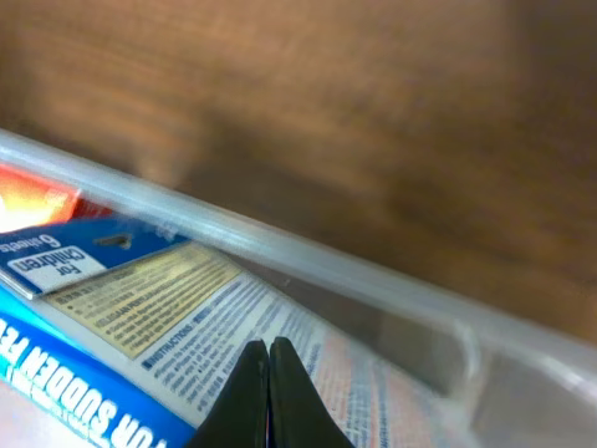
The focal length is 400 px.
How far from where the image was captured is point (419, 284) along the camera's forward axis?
0.190 m

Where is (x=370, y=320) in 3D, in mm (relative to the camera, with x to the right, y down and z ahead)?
(33, 45, 192)

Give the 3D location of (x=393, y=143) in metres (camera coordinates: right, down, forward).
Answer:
(0.044, -0.037, 0.191)

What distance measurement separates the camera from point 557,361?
0.613 ft

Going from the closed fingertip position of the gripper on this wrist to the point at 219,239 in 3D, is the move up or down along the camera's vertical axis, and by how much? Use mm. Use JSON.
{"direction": "up", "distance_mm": 27}

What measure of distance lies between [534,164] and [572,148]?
0.056 feet

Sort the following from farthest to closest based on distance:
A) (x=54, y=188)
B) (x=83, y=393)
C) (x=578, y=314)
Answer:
(x=578, y=314), (x=54, y=188), (x=83, y=393)

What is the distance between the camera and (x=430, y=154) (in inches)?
7.46

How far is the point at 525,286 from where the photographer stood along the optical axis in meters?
0.187

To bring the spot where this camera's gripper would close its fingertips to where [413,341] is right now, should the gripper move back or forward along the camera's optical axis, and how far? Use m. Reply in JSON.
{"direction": "forward", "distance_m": 0.096}

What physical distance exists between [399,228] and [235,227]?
78 millimetres

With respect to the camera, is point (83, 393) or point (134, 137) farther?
point (134, 137)

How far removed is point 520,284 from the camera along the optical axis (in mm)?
188

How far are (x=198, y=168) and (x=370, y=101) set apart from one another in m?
0.088

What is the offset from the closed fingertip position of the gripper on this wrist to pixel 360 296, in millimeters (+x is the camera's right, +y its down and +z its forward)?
(36, 0, 98)

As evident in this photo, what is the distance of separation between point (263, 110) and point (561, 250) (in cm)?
14.9

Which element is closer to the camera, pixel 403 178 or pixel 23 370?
pixel 23 370

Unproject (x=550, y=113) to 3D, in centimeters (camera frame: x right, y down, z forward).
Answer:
(11.1, -4.9, 18.6)

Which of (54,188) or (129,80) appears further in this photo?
(129,80)

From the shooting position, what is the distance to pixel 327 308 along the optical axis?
0.194 meters

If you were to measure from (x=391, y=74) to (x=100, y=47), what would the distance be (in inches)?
5.80

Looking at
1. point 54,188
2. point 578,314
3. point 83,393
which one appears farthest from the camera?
point 578,314

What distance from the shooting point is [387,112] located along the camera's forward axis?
191 millimetres

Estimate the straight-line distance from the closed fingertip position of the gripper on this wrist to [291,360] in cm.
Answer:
1.6

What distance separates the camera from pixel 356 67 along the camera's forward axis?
0.628 feet

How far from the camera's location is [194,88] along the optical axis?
0.197m

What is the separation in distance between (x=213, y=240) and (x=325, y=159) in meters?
0.067
